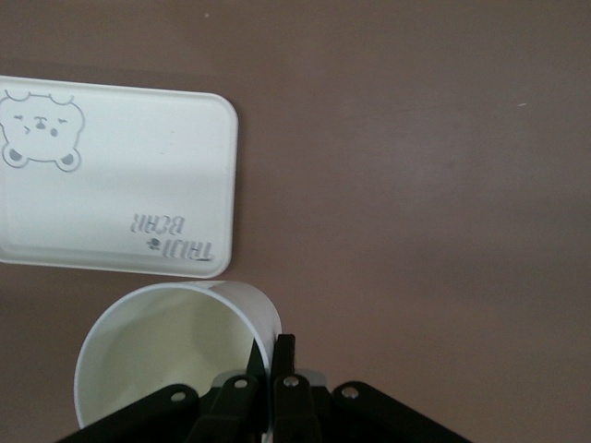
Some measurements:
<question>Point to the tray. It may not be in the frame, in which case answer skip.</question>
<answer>column 111, row 198</answer>
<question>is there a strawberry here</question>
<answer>no</answer>
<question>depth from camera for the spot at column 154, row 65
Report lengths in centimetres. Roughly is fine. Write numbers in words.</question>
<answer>forty-one centimetres</answer>
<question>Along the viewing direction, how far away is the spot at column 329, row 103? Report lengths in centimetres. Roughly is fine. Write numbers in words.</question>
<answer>forty-two centimetres</answer>
